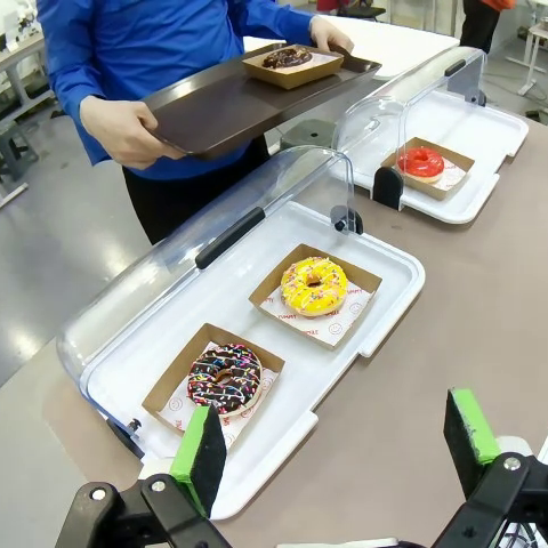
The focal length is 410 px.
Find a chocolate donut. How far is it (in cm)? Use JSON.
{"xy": [225, 376], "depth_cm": 47.6}
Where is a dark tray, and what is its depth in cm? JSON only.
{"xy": [210, 113], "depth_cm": 56.7}
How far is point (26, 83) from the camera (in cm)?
298.4
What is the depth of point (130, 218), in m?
2.031
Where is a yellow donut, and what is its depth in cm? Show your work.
Pixel: (314, 284)
Opposite edges: (281, 286), (347, 286)
Size in the image = 347 - 281 = 66 px
Actual size: about 9.2 cm
Distance = focal length * actual size / size in the image = 410 * 9.2 / 66 = 57.2 cm
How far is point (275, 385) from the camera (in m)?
0.505
